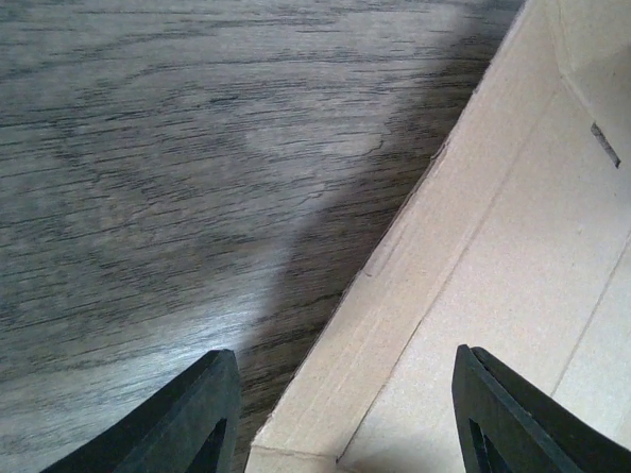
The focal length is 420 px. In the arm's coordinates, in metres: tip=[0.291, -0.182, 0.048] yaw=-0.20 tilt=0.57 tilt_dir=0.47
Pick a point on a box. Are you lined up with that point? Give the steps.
Box: at (529, 252)
Where the gripper would land: (287, 320)
Offset right in the image ~ 0.112 m
Offset up in the image ~ 0.011 m
Image right, in the arm's axes = (cos(yaw), sin(yaw)) = (cos(-0.20), sin(-0.20)) = (0.980, -0.199)
Image up, in the arm's axes = (-sin(yaw), cos(yaw)) = (0.199, 0.980)
Move = offset right * image right + offset up * image up = 0.112 * (0.980, -0.199) + 0.011 * (0.199, 0.980) = (0.112, -0.012) m
Target = tip + move = (0.291, -0.182) + (0.112, -0.012) = (0.403, -0.194) m
Distance to move = sqrt(0.112**2 + (-0.012)**2) = 0.113 m
Lined up (within 0.02 m)? 0.113 >= 0.02, so no
